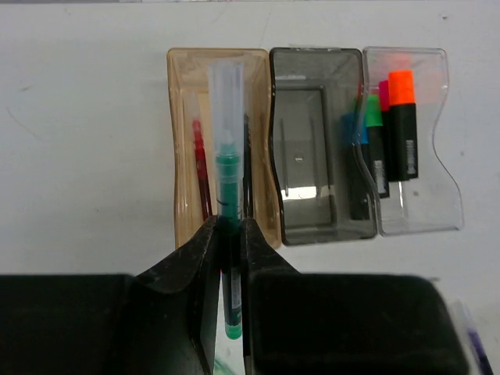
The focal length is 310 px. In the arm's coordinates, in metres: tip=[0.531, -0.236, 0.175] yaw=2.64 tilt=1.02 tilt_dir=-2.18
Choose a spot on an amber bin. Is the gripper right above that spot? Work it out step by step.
Amber bin: at (186, 62)
Spot straight below the gripper: (233, 224)
Offset right in the picture: about -0.028 m
Offset up in the picture: about 0.134 m
Picture right, in the arm's axes = (cos(yaw), sin(yaw)) = (cos(2.64), sin(2.64)) = (-0.877, 0.481)
Picture up, in the arm's axes = (-sin(yaw), cos(yaw)) = (-0.481, -0.877)
Move = offset right * picture right + offset up * picture up = -0.028 * (-0.877, 0.481) + 0.134 * (-0.481, -0.877) = (-0.040, -0.131) m
Target = tip + move = (0.531, -0.236) + (-0.040, -0.131) = (0.491, -0.367) m
Distance to move = sqrt((-0.040)^2 + (-0.131)^2) = 0.137 m
Lined up (within 0.02 m)? 0.137 >= 0.02, so no
